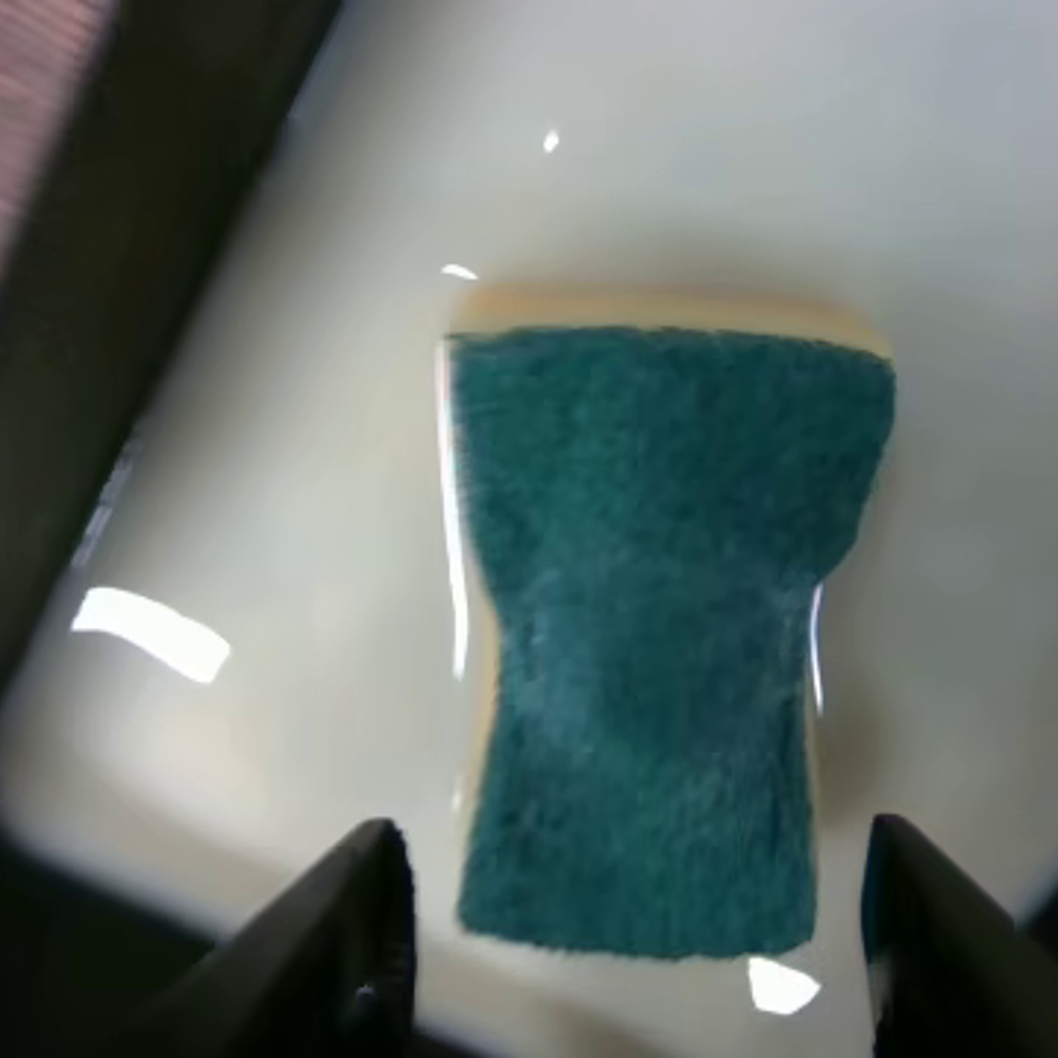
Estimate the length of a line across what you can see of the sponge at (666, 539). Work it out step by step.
True size ≈ 9.5 cm
Edge pixels: (656, 957), (672, 295)
Apparent size = sqrt((672 - 656)^2 + (957 - 295)^2) = 662 px
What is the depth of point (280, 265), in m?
0.133
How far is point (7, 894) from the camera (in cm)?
15.1
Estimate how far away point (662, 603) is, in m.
0.122
